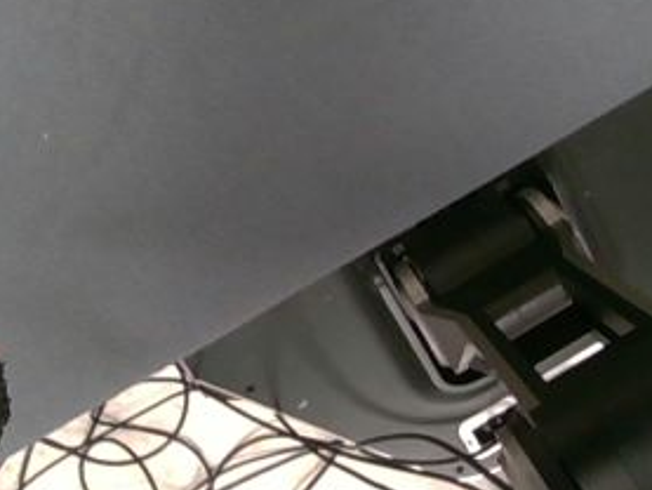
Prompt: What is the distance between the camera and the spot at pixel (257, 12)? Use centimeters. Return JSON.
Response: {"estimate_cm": 20.8}

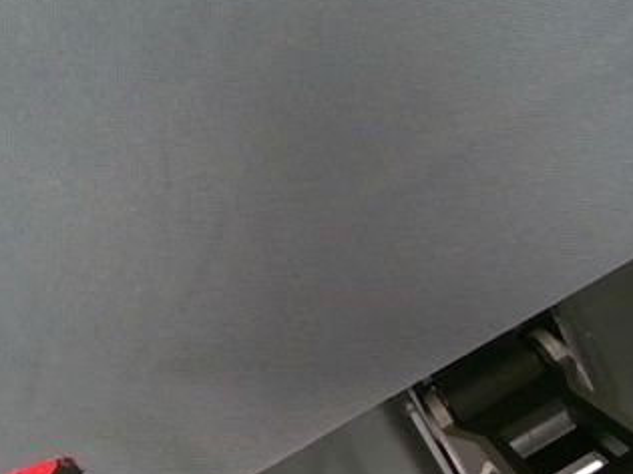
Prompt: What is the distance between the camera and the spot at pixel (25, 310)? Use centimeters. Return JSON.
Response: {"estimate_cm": 21.1}

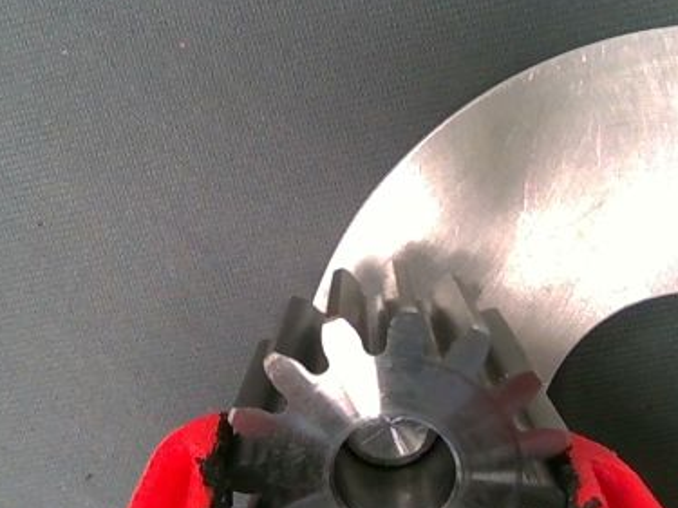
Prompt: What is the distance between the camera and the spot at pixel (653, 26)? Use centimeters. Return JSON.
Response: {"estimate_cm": 11.6}

